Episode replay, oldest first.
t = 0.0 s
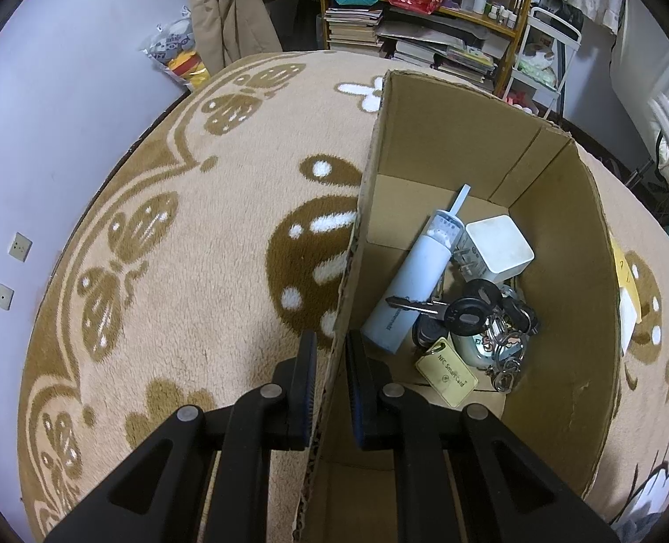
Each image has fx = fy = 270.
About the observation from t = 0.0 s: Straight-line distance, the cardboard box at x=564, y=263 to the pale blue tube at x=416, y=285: 108 mm.
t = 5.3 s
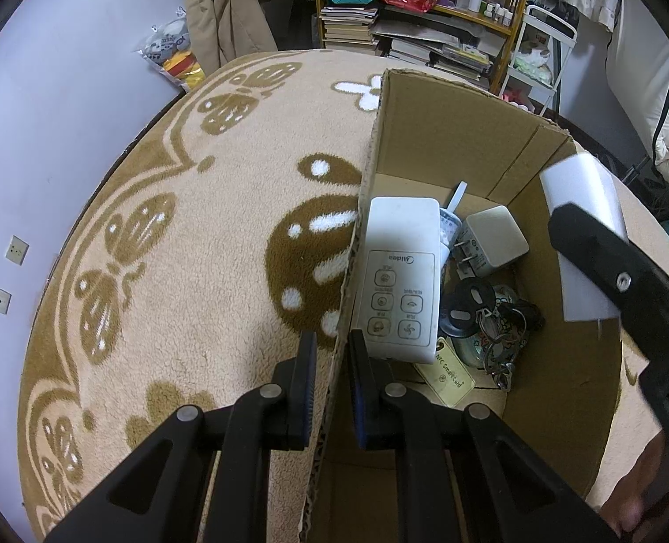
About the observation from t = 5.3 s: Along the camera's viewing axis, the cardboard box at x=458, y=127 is 154 mm out.
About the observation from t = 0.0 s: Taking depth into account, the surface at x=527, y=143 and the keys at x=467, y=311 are 130 mm apart.
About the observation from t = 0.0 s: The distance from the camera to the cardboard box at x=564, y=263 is 133 mm.
